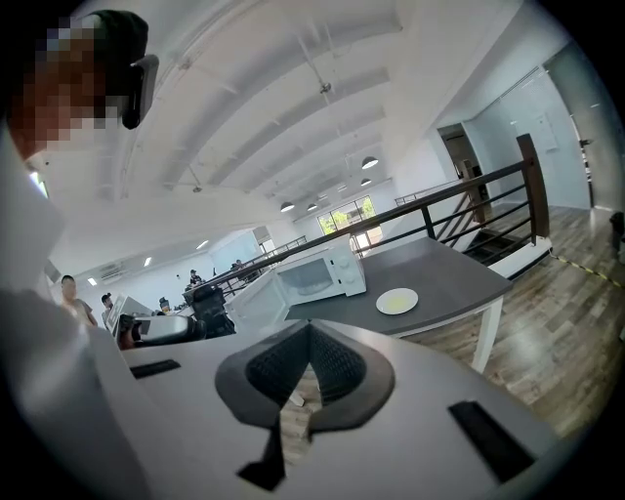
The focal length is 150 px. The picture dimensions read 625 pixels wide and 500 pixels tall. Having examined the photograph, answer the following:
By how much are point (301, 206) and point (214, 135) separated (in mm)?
4678

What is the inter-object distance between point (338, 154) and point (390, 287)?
5.50m

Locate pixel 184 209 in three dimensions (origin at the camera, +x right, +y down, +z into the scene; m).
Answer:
(-3.476, -1.109, 3.254)

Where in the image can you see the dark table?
(455, 279)

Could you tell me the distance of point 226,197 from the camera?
14.602ft

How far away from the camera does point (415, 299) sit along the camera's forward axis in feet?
1.47

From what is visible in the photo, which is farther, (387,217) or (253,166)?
(253,166)

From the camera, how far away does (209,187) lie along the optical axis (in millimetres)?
3982

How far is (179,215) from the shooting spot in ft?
10.24

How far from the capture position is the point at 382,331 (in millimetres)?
406

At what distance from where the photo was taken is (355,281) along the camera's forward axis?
0.65 m

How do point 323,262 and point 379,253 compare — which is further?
point 379,253

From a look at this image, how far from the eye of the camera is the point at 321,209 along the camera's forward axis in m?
6.51

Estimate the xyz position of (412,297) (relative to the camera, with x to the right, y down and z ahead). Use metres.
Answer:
(0.373, 0.174, 0.464)

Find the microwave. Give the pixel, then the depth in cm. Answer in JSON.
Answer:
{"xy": [317, 273], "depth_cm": 79.8}

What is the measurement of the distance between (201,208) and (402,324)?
5.03 m

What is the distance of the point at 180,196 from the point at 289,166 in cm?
354.4

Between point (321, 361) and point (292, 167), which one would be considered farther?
point (292, 167)

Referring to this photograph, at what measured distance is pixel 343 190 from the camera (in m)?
6.42
